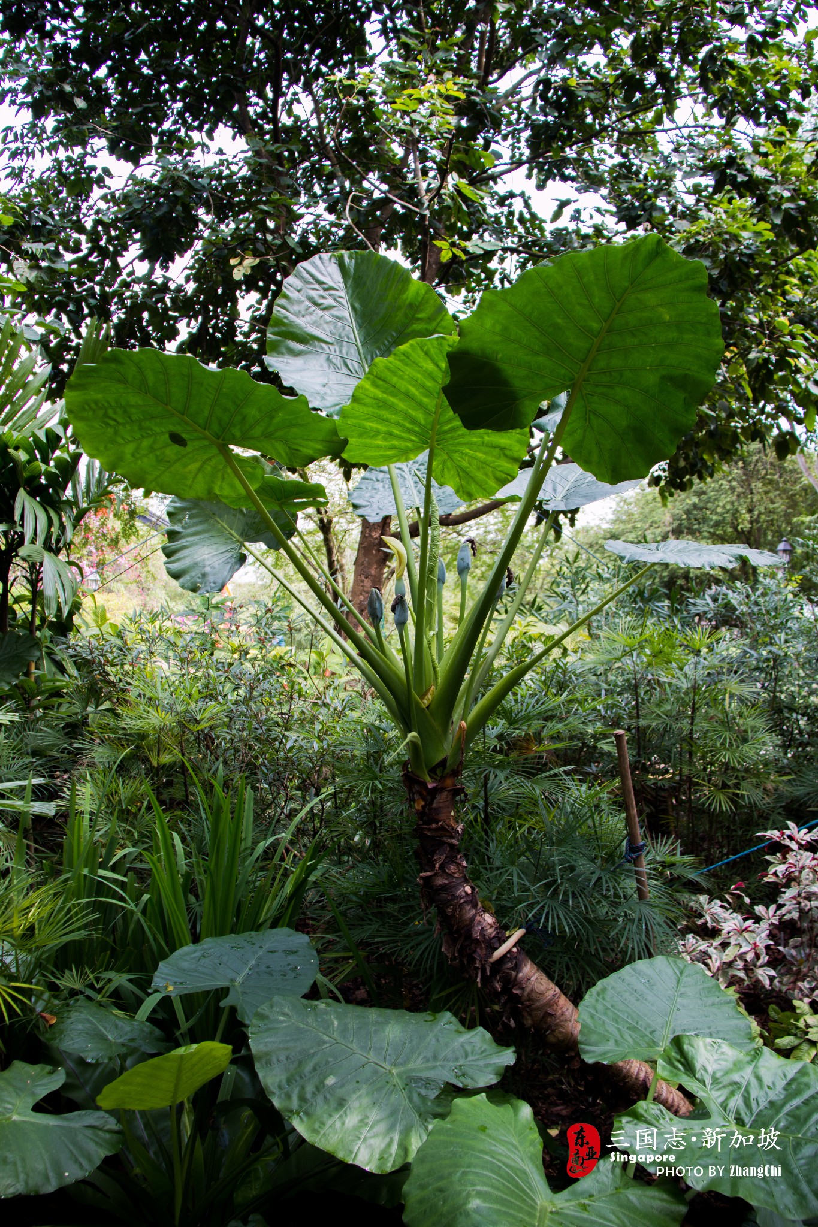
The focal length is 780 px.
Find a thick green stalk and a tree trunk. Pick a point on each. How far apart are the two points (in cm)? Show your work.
Thick green stalk: pixel (488, 593), depth ≈ 208.4 cm
Tree trunk: pixel (489, 936), depth ≈ 217.9 cm
Difference in the image plane ≈ 95.5 cm
Depth difference = 217.9 - 208.4 = 9.5 cm
Total distance = √(difference in the image plane² + depth difference²) = √(95.5² + 9.5²) = 96.0 cm
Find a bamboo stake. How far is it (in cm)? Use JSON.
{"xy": [630, 812], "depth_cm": 243.5}
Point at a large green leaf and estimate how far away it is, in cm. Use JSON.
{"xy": [188, 423], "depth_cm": 219.0}
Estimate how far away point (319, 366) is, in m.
2.744
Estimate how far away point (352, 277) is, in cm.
278.3
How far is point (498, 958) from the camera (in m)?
2.157
